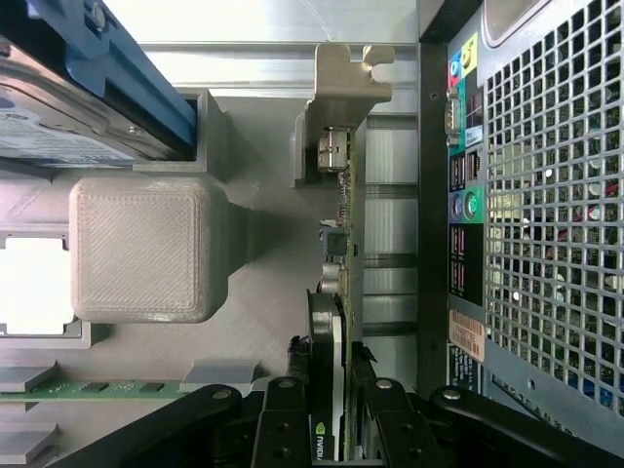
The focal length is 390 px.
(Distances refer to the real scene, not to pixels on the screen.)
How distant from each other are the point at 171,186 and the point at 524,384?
139 mm

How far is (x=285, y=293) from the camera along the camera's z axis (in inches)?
8.44

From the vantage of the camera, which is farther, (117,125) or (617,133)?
(117,125)

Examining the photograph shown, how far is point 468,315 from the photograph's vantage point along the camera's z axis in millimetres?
183

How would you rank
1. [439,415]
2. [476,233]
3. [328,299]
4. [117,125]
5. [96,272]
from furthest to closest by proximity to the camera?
[476,233]
[328,299]
[117,125]
[439,415]
[96,272]

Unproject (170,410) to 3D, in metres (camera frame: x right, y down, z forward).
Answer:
(-0.033, 0.041, 0.090)

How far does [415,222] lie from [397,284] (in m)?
0.037

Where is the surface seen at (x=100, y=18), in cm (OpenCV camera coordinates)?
(-4.9, -5.1, 8.8)

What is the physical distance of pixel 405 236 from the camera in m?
0.220

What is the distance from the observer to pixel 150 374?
213 millimetres

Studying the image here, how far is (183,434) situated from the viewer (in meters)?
0.085

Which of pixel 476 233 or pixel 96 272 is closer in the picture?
pixel 96 272

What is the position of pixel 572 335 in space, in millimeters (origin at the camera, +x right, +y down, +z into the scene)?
(79, 30, 115)

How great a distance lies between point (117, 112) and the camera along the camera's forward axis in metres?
0.109

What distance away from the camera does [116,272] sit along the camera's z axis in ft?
0.236

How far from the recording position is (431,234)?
0.673 feet

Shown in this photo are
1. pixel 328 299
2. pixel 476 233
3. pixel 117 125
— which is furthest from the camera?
pixel 476 233

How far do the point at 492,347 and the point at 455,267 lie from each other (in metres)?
0.046

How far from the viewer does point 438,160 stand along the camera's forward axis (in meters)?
0.202

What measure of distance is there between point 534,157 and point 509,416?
8.9 cm

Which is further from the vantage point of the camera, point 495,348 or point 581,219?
point 495,348

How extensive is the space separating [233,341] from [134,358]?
0.183 feet
